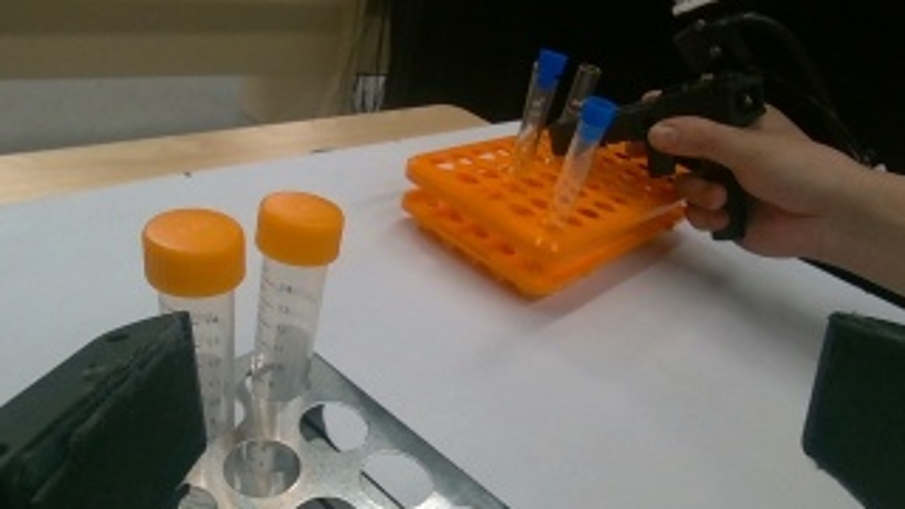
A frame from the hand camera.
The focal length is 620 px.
If the robot picked up the orange-capped tube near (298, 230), it would carry it to the blue cap near (598, 108) by moving it to the right in the frame.
Carrying the orange rack near (476, 205) to the orange cap near (193, 244) means a horizontal move to the left in the frame.
Pushing the orange-capped tube to the orange rack near (476, 205) moves it, in depth from the camera, farther
toward the orange cap near (193, 244), the camera-relative depth direction for the orange rack near (476, 205): closer
Vertical direction of the orange-capped tube from the blue cap near (598, 108) in the frame: down
Pushing the orange cap near (193, 244) to the blue cap near (598, 108) moves it, in depth from the camera, farther
